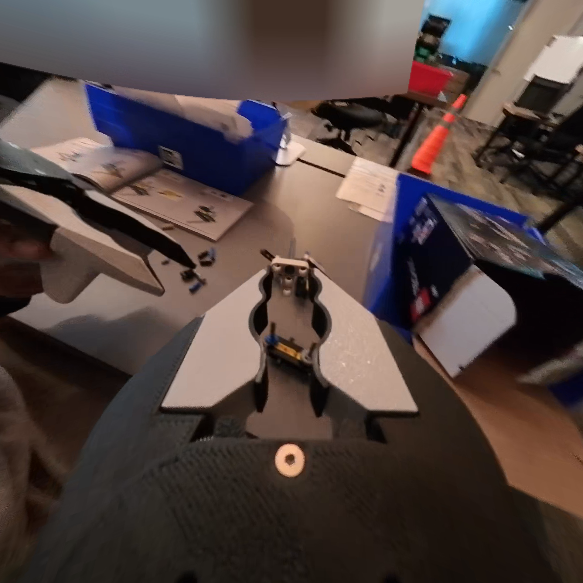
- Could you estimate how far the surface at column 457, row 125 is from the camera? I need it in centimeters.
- Around 498.0 cm.
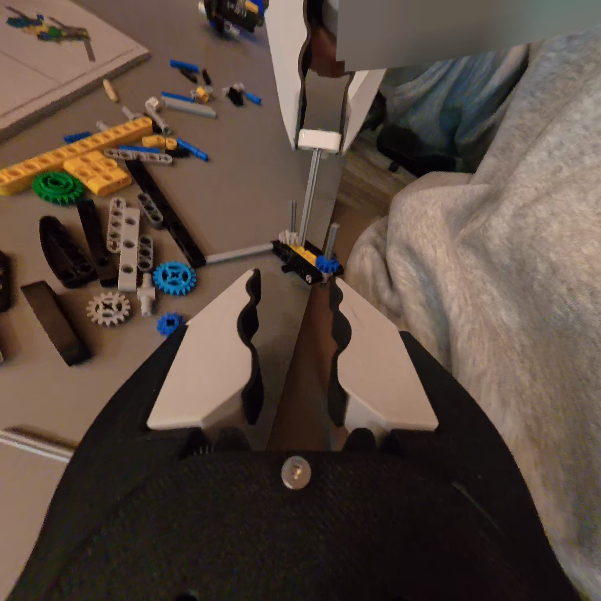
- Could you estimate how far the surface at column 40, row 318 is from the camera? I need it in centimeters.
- Around 10.7 cm.
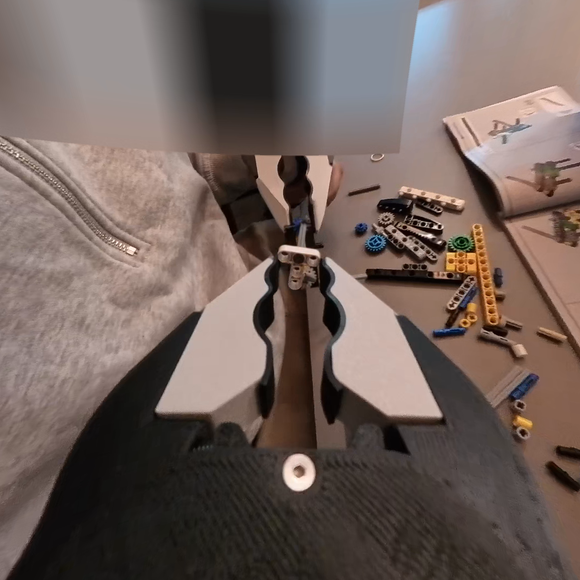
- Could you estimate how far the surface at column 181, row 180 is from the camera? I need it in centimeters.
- Around 27.0 cm.
